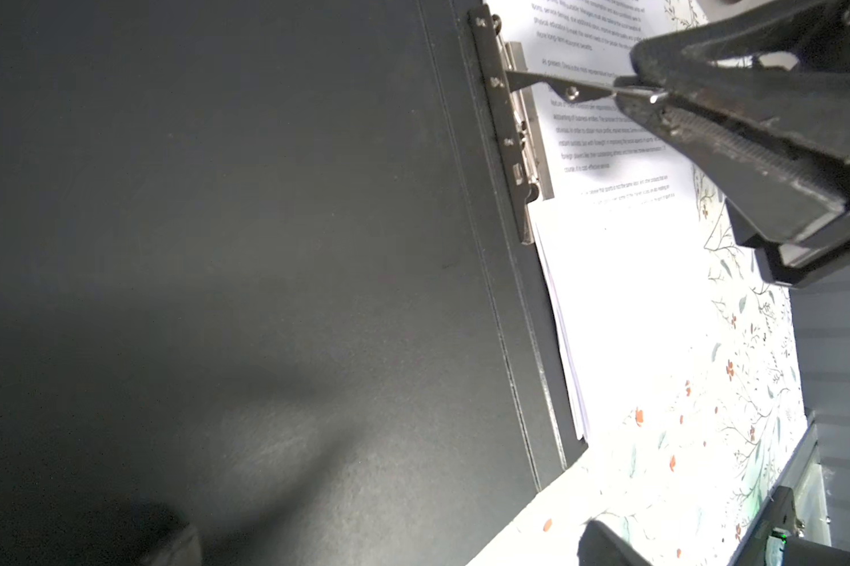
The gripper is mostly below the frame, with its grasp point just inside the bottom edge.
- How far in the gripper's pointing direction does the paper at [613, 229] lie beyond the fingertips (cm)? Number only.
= 17.1
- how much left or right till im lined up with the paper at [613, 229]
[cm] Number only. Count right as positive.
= +14.1
